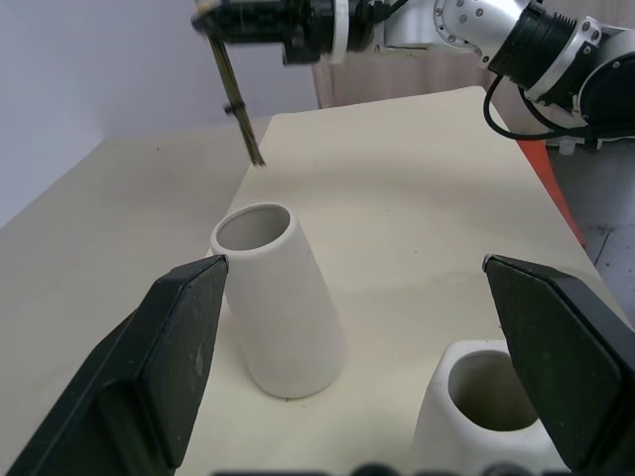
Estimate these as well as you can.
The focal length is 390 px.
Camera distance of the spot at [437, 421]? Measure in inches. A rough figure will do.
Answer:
5 inches
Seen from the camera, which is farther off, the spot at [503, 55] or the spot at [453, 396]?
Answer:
the spot at [503, 55]
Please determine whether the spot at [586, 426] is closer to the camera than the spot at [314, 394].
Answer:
yes
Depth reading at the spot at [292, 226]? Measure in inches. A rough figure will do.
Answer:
9 inches
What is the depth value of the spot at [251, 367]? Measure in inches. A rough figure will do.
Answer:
11 inches
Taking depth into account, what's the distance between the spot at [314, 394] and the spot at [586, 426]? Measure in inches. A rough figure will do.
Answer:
10 inches
